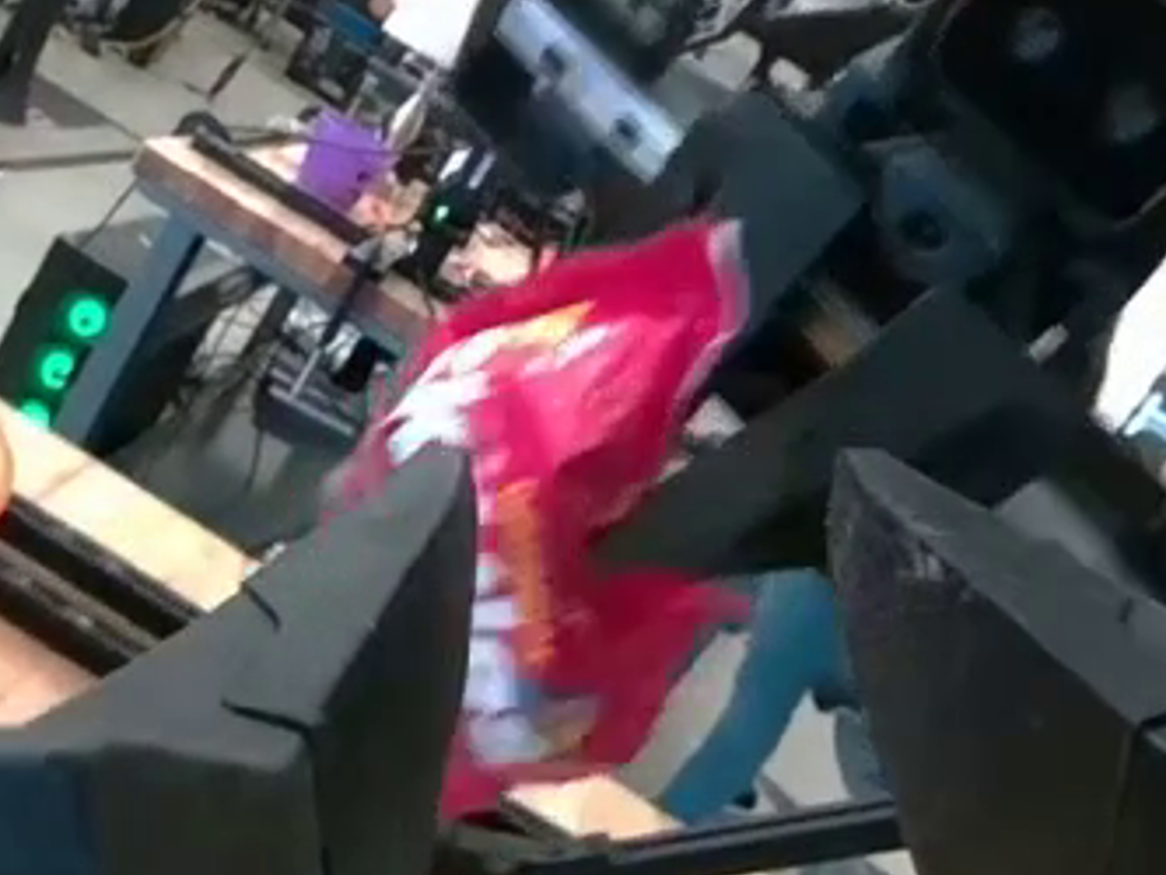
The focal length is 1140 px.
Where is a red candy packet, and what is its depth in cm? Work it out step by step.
Location: (558, 372)
Endpoints: (515, 286), (653, 716)
Size in the image = sqrt((653 - 515)**2 + (716 - 286)**2) = 452 px
Physical size ~ 6.0 cm
Depth = focal length * physical size / size in the image = 1140 * 6.0 / 452 = 15.1 cm
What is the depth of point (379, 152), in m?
2.040
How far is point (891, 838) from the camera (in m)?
0.561
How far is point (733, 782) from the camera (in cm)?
200.7
